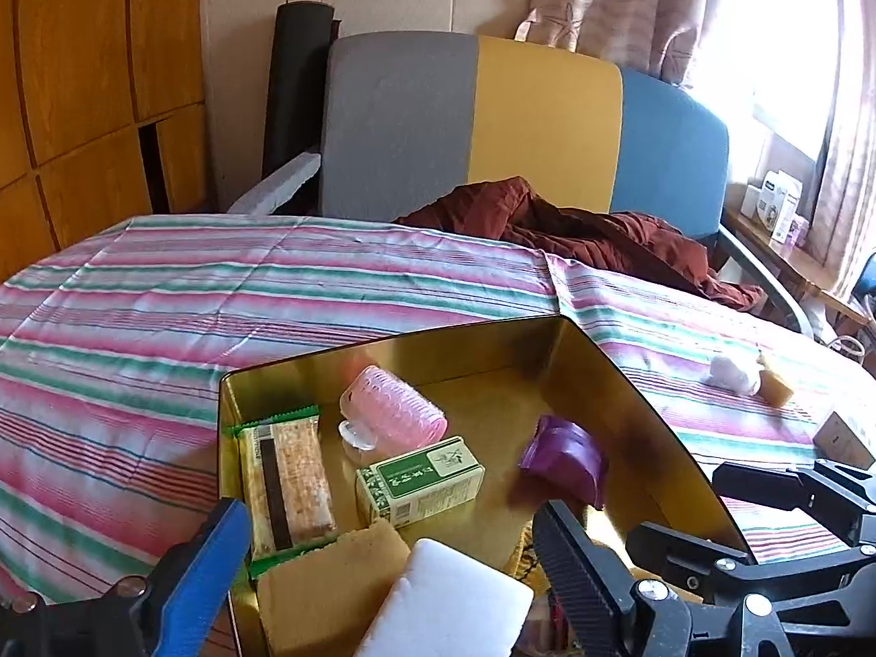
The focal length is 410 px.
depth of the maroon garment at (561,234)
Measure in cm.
~62.0 centimetres
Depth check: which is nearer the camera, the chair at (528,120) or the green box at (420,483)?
the green box
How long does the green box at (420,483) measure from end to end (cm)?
~7.5 centimetres
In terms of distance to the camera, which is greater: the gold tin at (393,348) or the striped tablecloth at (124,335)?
the striped tablecloth
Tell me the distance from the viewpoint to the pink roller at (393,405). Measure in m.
~0.271 metres
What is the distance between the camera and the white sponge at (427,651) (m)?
~0.135 metres
